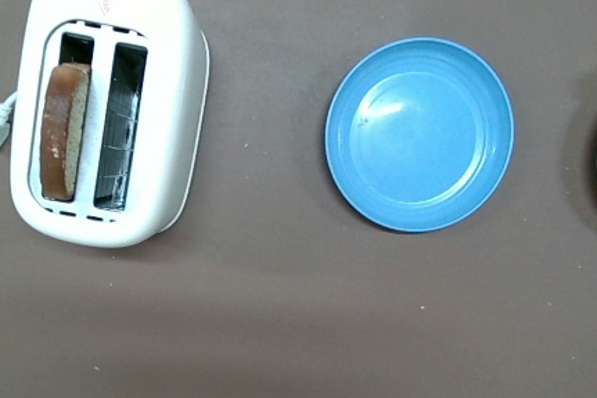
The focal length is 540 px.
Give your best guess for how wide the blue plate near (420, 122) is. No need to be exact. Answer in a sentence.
The blue plate near (420, 122) has a width of 20 cm.
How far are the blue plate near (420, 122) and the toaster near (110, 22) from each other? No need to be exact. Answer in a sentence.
The blue plate near (420, 122) and the toaster near (110, 22) sit about 33 cm from each other.
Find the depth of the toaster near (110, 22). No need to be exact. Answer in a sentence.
The depth of the toaster near (110, 22) is 41 cm.
